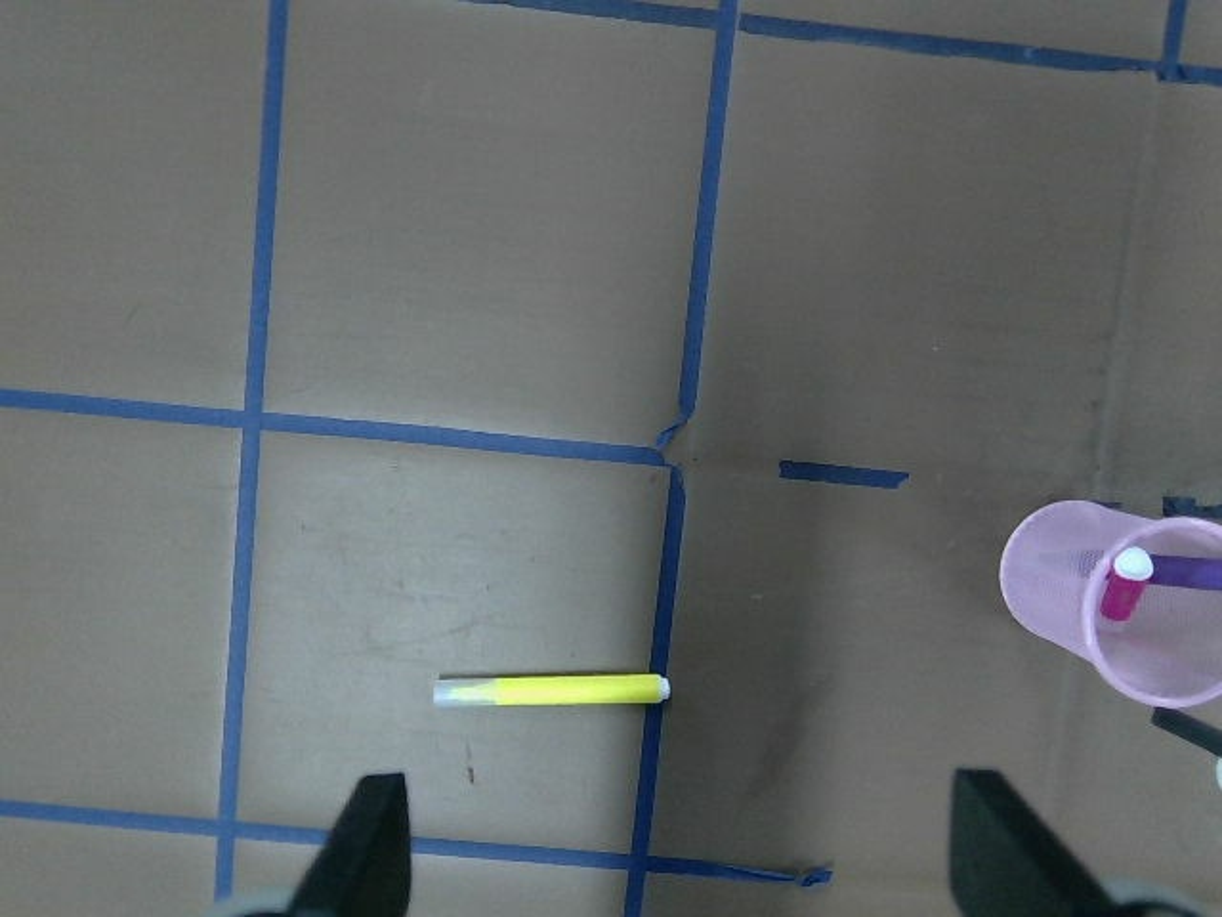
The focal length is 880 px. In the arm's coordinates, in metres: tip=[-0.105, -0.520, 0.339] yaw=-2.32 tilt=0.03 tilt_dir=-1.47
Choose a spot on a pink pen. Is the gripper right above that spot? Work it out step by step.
Pink pen: at (1131, 572)
Where the gripper would land: (627, 513)
Error right in the picture: about 0.232 m
Error up in the picture: about -0.018 m
Picture right, in the arm's axes = (cos(yaw), sin(yaw)) = (cos(-2.32), sin(-2.32)) = (-0.681, -0.732)
Picture up, in the arm's axes = (-sin(yaw), cos(yaw)) = (0.732, -0.681)
Move = error right * picture right + error up * picture up = 0.232 * (-0.681, -0.732) + (-0.018) * (0.732, -0.681) = (-0.171, -0.158) m
New position = tip + move = (-0.105, -0.520) + (-0.171, -0.158) = (-0.276, -0.678) m
Distance to move = sqrt((-0.171)^2 + (-0.158)^2) = 0.233 m
Lined up (within 0.02 m)? 0.233 >= 0.02, so no
